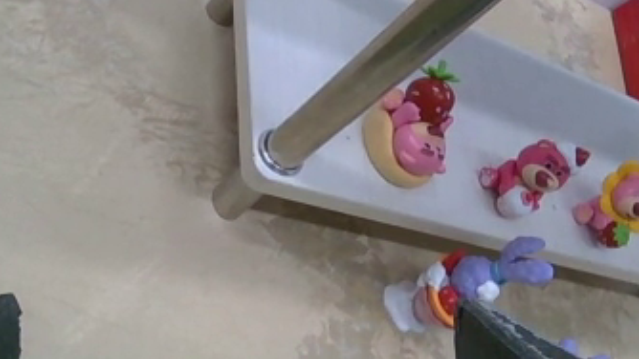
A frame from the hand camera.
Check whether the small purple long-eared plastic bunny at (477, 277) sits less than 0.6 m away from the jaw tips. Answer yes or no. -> Yes
